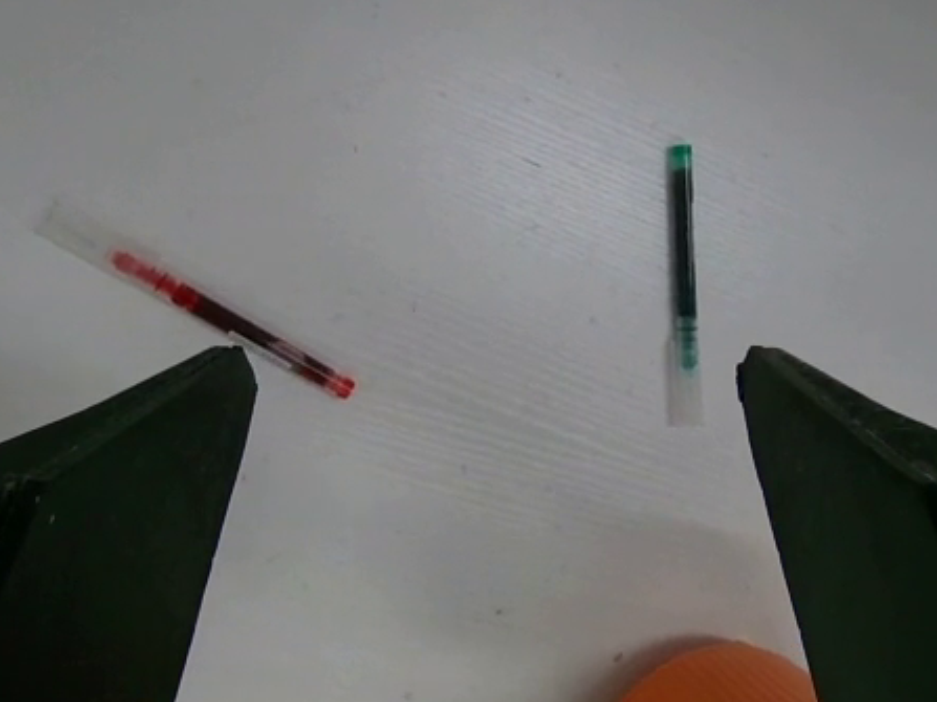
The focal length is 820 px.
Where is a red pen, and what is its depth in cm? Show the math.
Pixel: (68, 229)
Opposite edges: (46, 216), (355, 385)
Span in the image = √((355 − 46)² + (385 − 216)²) = 352 px
Physical span ≈ 14.4 cm
Distance = focal length × physical span / span in the image = 820 × 14.4 / 352 = 33.5 cm
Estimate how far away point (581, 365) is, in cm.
40.3
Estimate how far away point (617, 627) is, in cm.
41.5
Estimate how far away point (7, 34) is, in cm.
32.3
